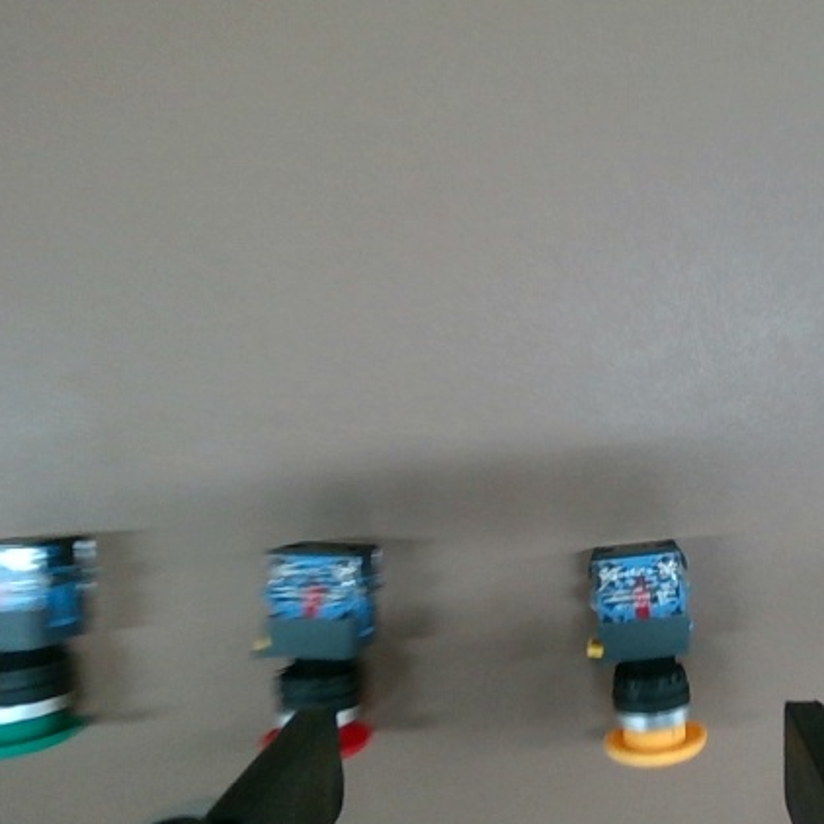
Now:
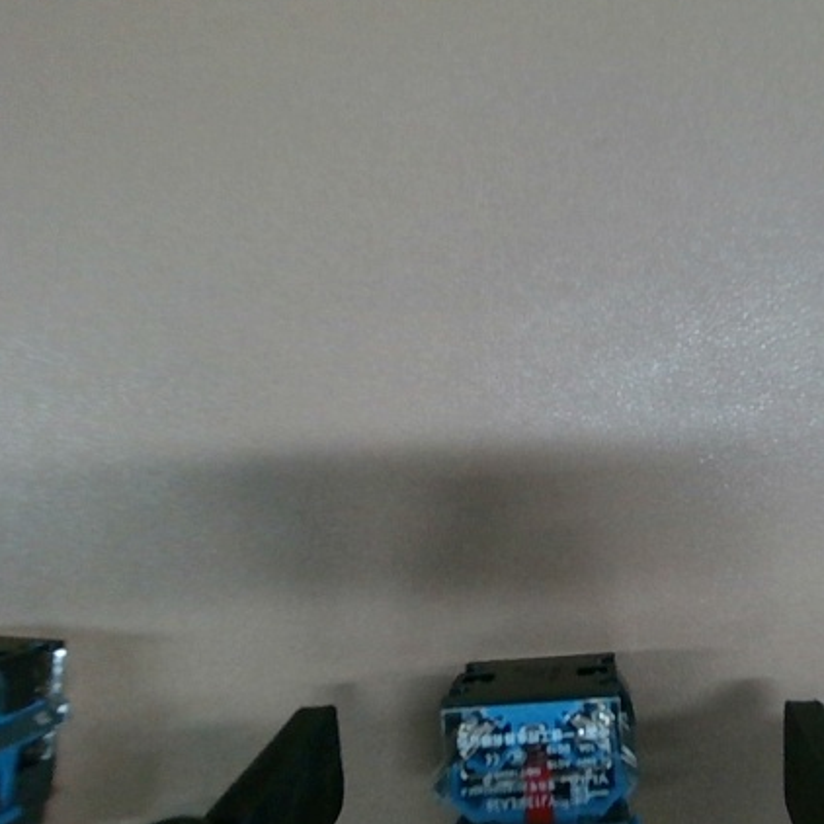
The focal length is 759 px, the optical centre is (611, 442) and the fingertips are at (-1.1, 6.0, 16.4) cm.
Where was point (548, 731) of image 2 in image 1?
[645, 570]
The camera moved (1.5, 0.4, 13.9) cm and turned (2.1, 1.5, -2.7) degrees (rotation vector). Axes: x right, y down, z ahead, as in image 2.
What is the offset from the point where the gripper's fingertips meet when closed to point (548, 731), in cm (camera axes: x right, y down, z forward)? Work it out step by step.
Same point in image 1: (645, 570)
Lens distortion: small
With the camera's turn undone = (645, 570) rotated by (-2.1, -1.5, 2.7) degrees = (619, 600)
Parallax in y = 600 − 731 = -131 px
Pixels from centre = 600 − 442 = 158 px
Depth = (focal length × move down − pixels from centre × move ahead) / parallax = (759 × 0.4 − 158 × 13.9) / (-131) = (303.6 − 2196.2) / (-131) = -1892.6 / (-131) = 14.4 cm
Right of the camera = (x − centre x) × depth / focal length = (548 − 611) × 14.4 / 759 = -1.2 cm
Down from the camera = (y − centre y) × depth / focal length = (731 − 442) × 14.4 / 759 = 5.5 cm
From the fingertips = (right, down, depth) − fingertips = (-1.2, 5.5, 14.4) − (-1.1, 6.0, 16.4) = (-0.1, -0.5, -2.0) cm
Between the fingers? yes
